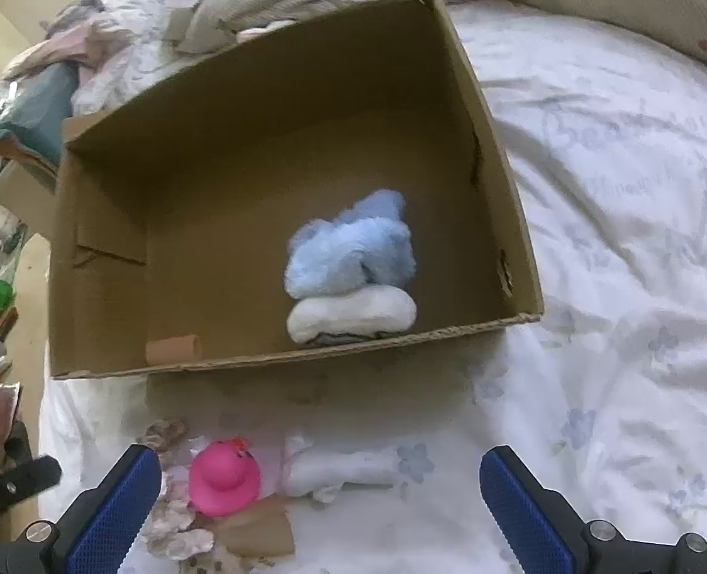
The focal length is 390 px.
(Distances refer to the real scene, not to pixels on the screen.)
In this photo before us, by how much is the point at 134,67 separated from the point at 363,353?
0.90 meters

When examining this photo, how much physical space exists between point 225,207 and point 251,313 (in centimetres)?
9.2

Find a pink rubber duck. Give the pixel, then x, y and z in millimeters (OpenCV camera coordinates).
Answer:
(222,477), at (-73, 106, 189)

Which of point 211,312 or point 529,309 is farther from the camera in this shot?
point 211,312

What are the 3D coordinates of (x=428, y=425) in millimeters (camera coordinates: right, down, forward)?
(44, 77, 206)

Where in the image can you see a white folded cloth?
(345, 467)

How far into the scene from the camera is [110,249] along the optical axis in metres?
0.27

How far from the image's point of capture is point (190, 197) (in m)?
0.31

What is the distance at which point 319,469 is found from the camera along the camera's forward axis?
0.18 metres

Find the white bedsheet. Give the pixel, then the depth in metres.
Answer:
(641,281), 0.205 metres

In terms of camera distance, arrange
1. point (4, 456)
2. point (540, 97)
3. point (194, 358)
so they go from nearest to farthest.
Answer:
1. point (194, 358)
2. point (540, 97)
3. point (4, 456)

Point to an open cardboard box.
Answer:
(508, 232)

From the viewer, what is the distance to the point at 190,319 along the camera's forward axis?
0.29 meters

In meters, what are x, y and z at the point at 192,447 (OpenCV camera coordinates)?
(-0.112, 0.110, 0.236)

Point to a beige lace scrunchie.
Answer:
(166, 432)

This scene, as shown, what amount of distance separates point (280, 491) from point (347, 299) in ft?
0.41

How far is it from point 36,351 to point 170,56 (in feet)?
4.11

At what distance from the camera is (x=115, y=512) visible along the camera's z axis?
2.65 inches

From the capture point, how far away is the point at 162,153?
0.28m

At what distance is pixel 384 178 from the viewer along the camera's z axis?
265mm

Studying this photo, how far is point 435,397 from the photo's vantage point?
0.21m

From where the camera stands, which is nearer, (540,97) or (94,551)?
(94,551)
